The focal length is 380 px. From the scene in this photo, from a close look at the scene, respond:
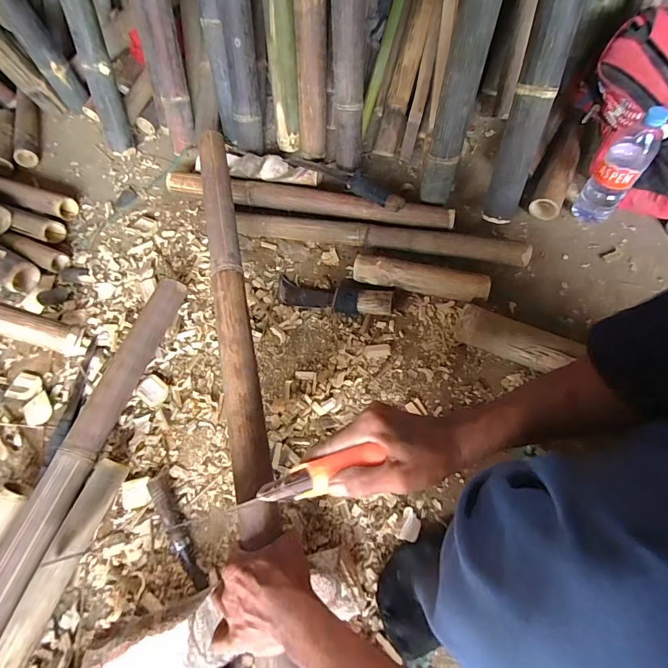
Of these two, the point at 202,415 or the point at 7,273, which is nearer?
the point at 202,415

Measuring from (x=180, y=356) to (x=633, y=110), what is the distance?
914 mm

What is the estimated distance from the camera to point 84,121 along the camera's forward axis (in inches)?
40.61

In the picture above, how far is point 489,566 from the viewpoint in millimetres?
175

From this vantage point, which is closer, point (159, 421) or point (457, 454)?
point (457, 454)

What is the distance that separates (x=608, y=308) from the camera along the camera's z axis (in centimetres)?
66.3

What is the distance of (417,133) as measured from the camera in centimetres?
83.5

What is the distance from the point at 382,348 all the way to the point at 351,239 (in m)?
0.232

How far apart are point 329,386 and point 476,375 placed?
0.249m

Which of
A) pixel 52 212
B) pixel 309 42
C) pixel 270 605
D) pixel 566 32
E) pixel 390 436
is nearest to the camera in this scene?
pixel 390 436

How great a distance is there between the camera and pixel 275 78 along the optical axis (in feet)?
2.574

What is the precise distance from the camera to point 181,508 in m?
0.599

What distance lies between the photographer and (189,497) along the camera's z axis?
60.6 cm

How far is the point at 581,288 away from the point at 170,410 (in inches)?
30.25

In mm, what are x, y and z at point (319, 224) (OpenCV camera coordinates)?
(-28, -225, 746)

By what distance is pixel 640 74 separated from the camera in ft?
2.121

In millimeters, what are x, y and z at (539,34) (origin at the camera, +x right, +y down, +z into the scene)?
(315, -459, 532)

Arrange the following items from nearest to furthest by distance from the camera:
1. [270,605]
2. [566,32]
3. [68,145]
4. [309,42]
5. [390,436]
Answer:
[390,436] → [270,605] → [566,32] → [309,42] → [68,145]

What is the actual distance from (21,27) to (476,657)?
1.368 m

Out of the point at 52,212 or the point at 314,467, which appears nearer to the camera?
the point at 314,467

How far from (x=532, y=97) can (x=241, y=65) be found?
57.7cm

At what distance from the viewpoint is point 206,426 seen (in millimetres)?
655

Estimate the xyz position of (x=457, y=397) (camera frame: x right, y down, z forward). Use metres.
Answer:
(0.204, 0.101, 0.636)
